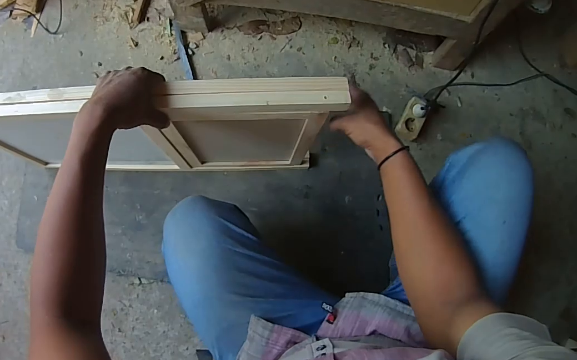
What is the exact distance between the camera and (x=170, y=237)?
22.18 inches

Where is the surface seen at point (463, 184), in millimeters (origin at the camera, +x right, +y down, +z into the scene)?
(237, 14, 426)

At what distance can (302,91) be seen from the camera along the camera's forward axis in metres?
0.43

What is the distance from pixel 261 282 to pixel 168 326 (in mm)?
407

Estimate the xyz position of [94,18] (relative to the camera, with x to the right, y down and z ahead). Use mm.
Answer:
(-577, -477, 834)

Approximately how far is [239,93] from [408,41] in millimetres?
682

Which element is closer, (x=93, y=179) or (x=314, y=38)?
(x=93, y=179)

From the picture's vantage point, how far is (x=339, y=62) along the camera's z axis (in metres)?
0.87

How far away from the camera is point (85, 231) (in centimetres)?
29.5

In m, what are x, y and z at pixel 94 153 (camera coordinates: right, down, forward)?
(-0.196, -0.022, 0.313)

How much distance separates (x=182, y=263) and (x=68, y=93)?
31.6 cm

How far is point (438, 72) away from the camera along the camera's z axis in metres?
0.88

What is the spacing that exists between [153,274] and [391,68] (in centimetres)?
80.3

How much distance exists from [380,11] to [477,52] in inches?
17.37

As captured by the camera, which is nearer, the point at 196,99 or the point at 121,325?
the point at 196,99

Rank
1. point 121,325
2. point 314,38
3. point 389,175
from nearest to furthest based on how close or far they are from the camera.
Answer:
point 389,175
point 121,325
point 314,38

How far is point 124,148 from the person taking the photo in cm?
72.5

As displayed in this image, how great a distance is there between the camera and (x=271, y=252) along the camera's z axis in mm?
562

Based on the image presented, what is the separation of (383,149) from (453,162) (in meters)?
0.11

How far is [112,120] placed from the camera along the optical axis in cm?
33.5

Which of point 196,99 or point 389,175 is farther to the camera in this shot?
point 389,175

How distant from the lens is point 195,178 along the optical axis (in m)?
0.79

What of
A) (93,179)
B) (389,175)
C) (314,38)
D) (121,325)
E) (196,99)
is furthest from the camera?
(314,38)
